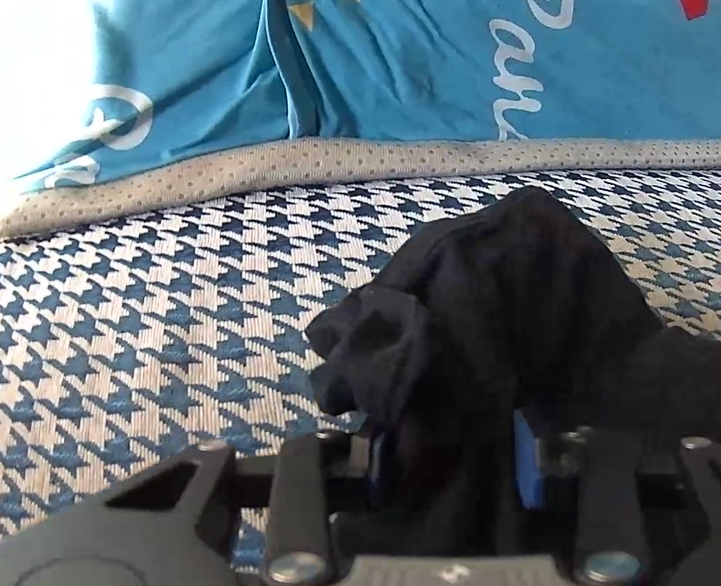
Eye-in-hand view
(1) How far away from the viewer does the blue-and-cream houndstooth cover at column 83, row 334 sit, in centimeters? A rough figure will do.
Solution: 23 centimeters.
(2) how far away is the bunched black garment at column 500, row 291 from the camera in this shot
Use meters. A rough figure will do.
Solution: 0.16 meters.
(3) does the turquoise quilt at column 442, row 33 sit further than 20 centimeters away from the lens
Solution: Yes.
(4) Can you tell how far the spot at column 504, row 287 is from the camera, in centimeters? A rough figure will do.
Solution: 16 centimeters.
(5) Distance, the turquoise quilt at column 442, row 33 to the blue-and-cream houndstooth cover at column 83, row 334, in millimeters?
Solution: 280 millimeters.
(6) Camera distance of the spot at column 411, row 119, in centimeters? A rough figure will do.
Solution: 34 centimeters.
